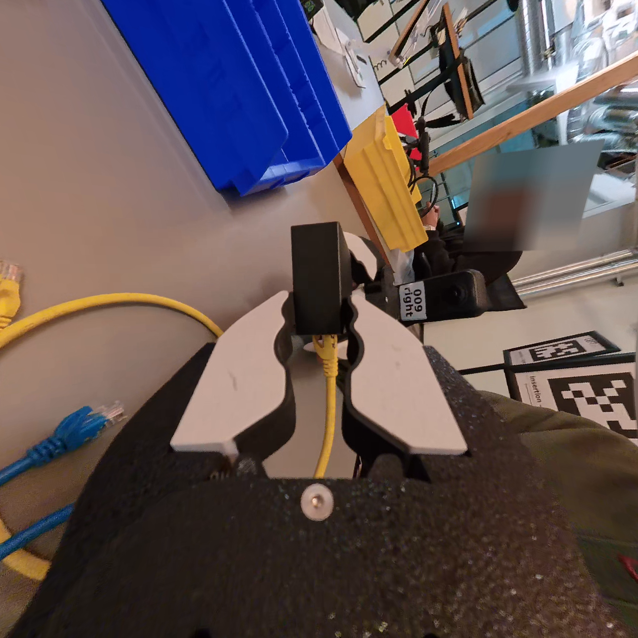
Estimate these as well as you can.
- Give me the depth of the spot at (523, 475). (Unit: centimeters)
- 5.7 cm.
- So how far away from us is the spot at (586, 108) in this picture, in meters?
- 3.430 m.
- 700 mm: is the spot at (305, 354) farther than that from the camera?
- No.
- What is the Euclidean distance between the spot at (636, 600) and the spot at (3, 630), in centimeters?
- 47.5 cm.
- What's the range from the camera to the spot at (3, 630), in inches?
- 4.4 in.
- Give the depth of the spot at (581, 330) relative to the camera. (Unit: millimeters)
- 2878 mm.
